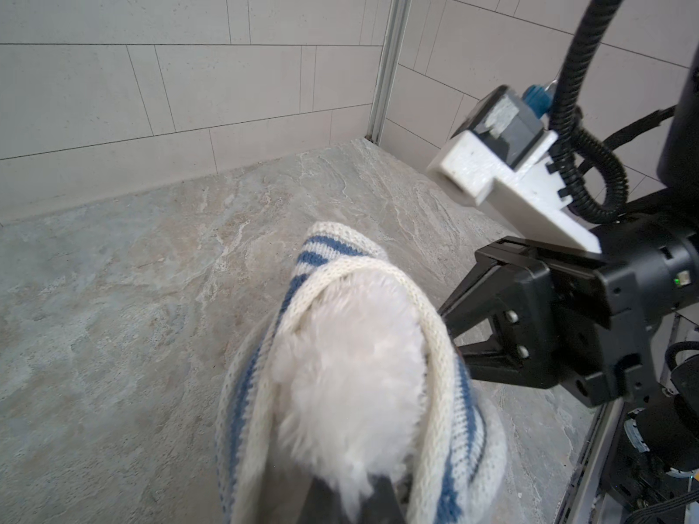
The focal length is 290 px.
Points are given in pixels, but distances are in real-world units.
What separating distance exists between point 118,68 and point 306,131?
367 millimetres

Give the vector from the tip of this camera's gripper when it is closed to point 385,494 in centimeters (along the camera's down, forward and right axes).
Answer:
(-0.8, -2.8, 0.9)

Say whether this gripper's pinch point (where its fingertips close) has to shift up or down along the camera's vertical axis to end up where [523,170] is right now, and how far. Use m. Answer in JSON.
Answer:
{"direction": "up", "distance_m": 0.095}

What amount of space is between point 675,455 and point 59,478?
0.614 meters

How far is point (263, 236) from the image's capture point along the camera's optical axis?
1.627 feet

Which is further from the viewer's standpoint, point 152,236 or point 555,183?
point 152,236

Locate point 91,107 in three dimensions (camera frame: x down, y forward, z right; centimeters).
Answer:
(-21.5, 45.1, -38.3)

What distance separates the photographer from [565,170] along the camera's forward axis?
0.465 feet

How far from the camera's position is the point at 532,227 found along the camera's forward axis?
0.155 meters

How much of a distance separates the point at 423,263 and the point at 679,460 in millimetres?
369

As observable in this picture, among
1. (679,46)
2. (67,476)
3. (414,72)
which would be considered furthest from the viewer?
(414,72)

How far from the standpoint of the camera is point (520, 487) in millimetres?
297

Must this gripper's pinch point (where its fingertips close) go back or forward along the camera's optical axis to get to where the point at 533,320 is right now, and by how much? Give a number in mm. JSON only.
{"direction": "forward", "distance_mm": 61}

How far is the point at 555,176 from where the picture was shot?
143 millimetres

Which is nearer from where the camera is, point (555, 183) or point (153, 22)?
point (555, 183)

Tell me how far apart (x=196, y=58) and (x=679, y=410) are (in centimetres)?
79.8

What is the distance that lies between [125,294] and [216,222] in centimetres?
17.0

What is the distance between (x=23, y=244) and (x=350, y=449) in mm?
569

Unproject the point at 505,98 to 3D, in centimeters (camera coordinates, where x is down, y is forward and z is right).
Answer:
(-6.7, 13.4, 6.9)

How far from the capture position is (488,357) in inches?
6.98

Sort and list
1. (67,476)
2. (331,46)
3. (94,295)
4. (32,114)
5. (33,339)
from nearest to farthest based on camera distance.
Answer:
(67,476), (33,339), (94,295), (32,114), (331,46)

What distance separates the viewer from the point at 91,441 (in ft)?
0.869

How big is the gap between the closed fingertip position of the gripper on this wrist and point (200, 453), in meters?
0.258

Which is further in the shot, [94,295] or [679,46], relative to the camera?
[679,46]

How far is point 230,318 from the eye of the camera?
0.379 metres

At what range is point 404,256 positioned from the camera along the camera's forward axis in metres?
0.521

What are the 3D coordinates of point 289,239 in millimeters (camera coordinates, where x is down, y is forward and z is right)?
(-33, 502, -103)
